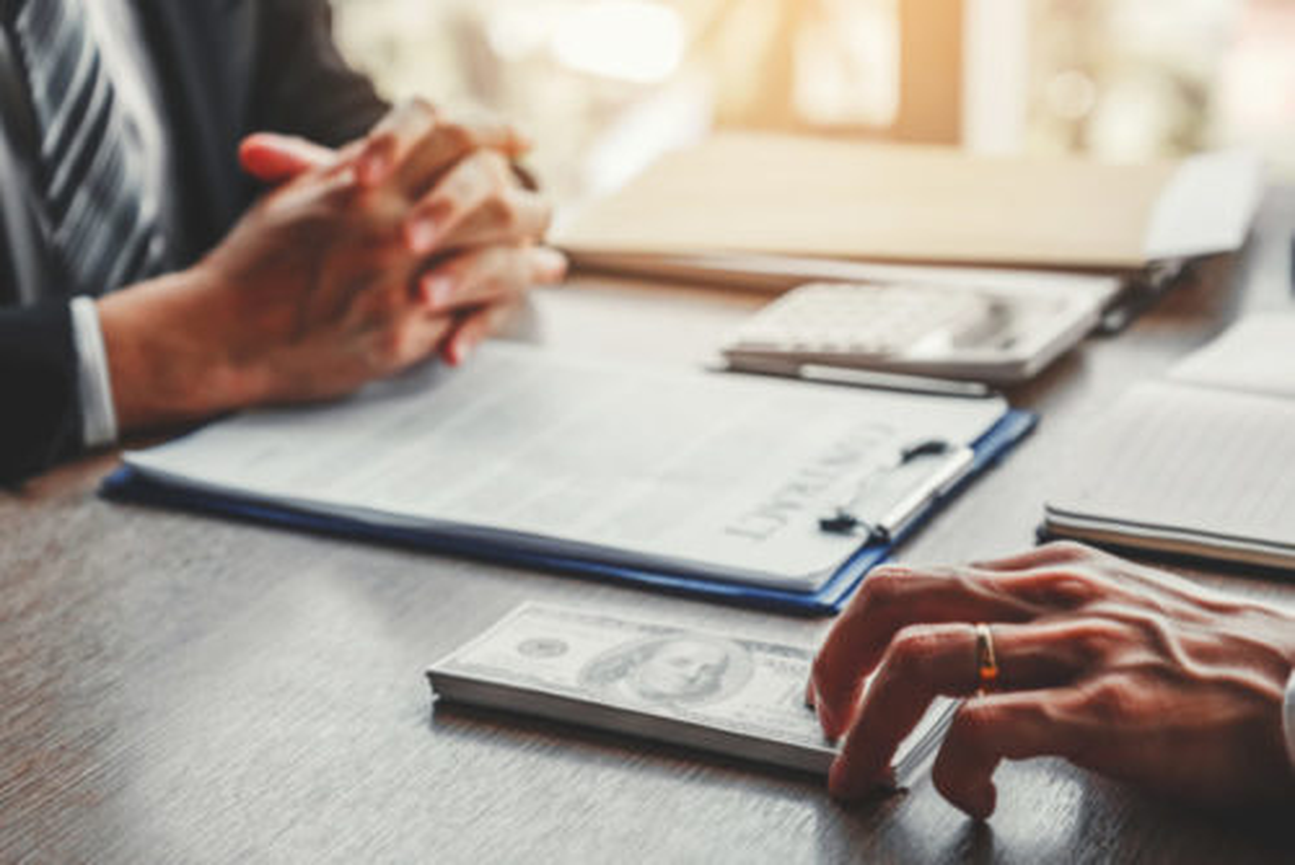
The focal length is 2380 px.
Prompt: In this picture, how far from the camera is the clipboard metal clip at (900,490)?
Response: 76.9 cm.

Prompt: Next: overall length of the contract document.
Response: 29.8 cm.

Prompt: What's the straight distance from the calculator at (915,330) over to the contract document at (584,462)?
Response: 16.4 cm.

Prompt: From the image, estimate how long the hundred dollar bill at (656,687) really is.
Response: 14.2 cm.

